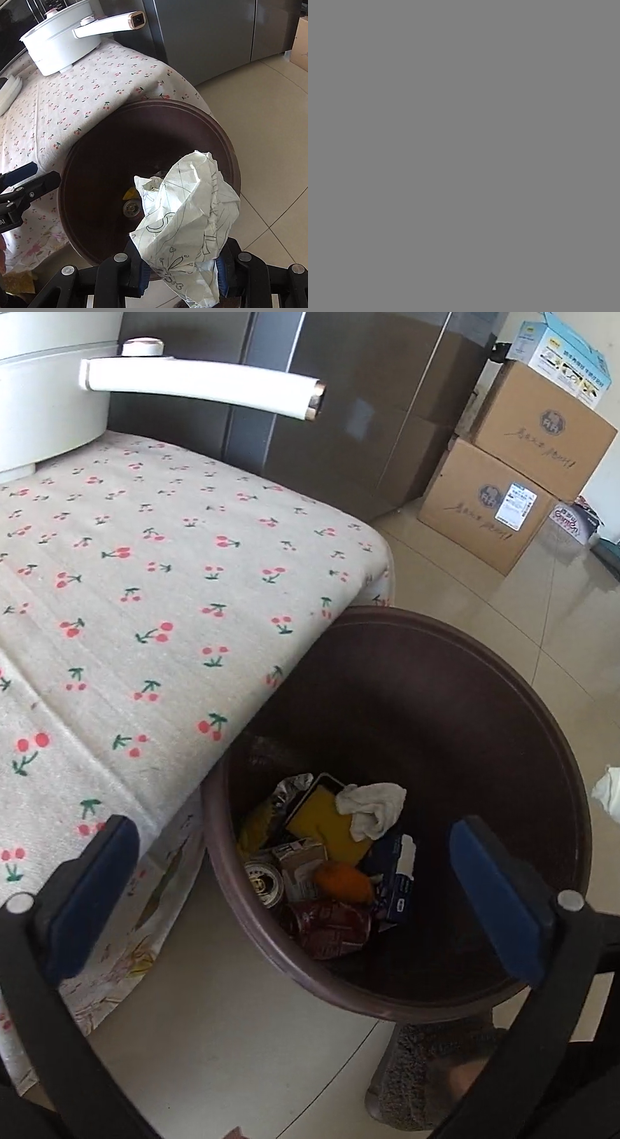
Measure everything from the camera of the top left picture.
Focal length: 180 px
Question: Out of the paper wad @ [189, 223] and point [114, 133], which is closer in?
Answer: paper wad @ [189, 223]

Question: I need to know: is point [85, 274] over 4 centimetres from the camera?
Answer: yes

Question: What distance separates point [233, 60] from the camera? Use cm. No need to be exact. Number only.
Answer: 62

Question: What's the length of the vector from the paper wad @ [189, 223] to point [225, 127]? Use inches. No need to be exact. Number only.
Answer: 21

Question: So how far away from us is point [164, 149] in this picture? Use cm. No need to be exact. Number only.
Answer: 38

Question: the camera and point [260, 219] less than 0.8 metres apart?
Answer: yes

